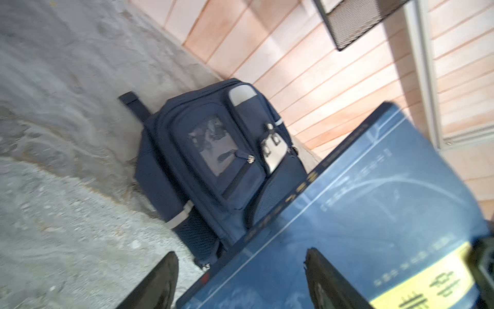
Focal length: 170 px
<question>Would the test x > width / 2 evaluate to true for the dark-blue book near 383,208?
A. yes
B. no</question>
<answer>A</answer>
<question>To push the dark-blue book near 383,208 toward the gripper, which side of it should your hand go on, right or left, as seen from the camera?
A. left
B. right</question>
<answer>B</answer>
